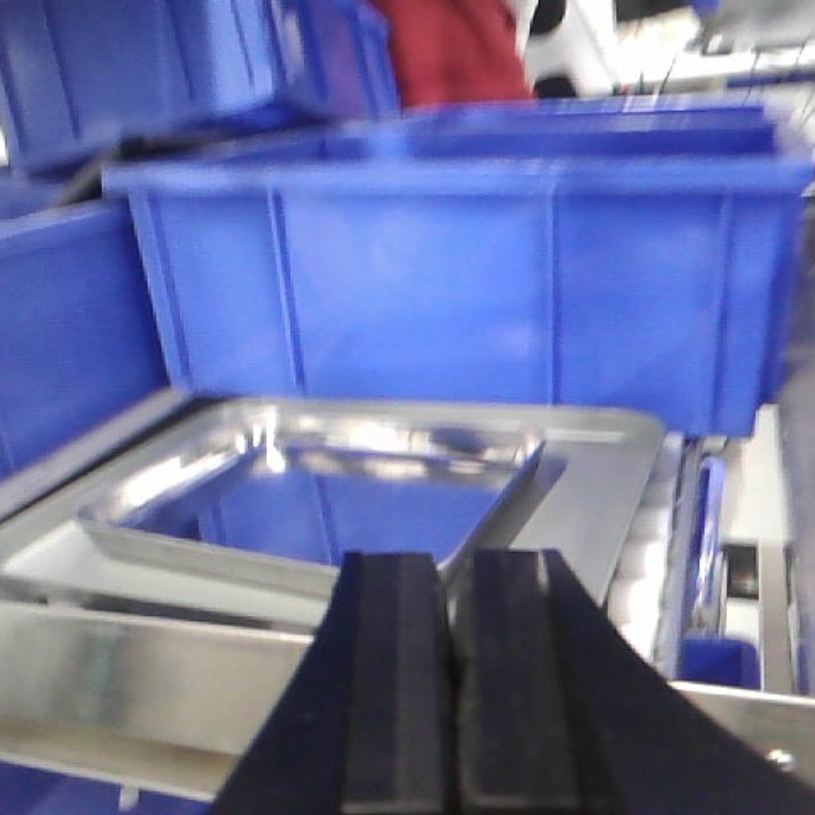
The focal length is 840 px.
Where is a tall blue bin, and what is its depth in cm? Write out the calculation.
Position in the image: (591, 267)
Edge pixels: (149, 284), (791, 278)
Span in pixels = √((791 − 149)² + (284 − 278)²) = 642 px
Real span ≈ 43.1 cm
Depth = focal length × real span / span in pixels = 840 × 43.1 / 642 = 56.4 cm
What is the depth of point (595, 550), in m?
0.41
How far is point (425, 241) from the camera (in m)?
0.54
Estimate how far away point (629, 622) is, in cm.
37.8
